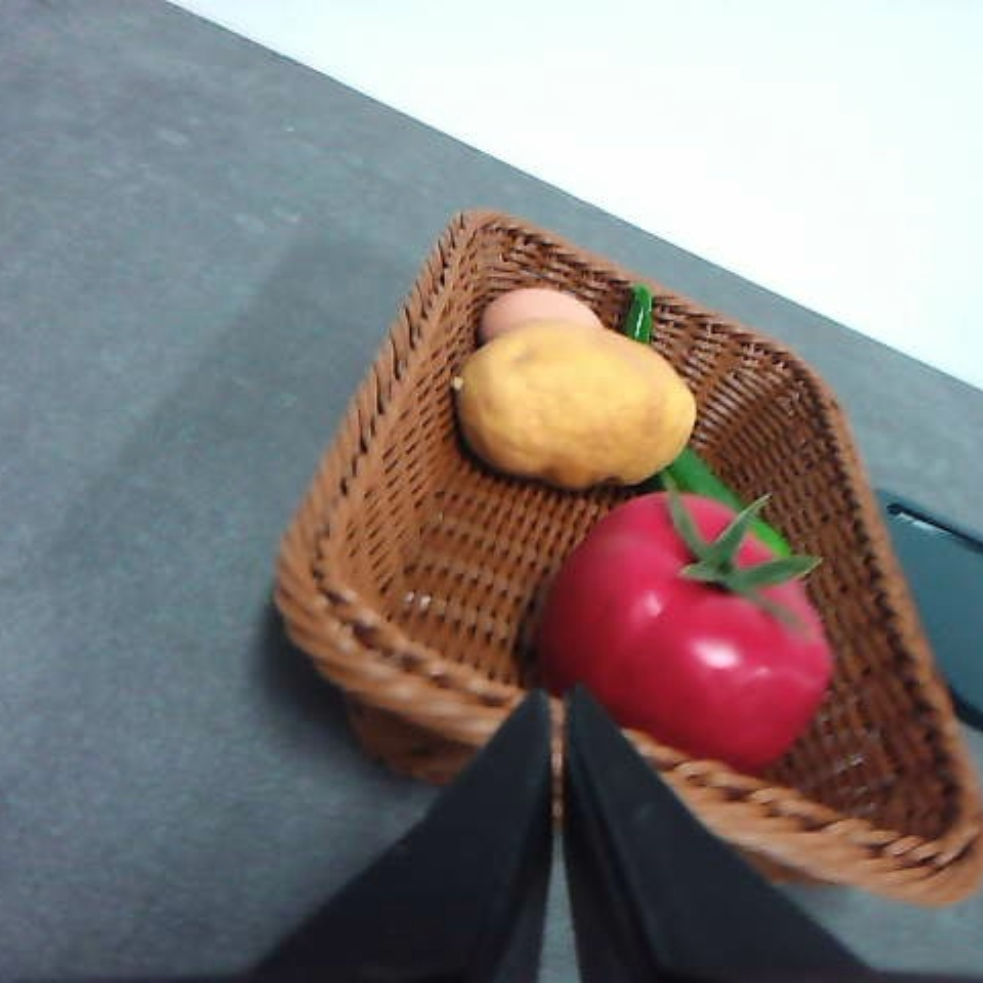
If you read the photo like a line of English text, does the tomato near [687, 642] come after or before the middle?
after
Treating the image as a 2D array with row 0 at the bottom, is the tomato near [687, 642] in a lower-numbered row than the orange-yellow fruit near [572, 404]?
yes
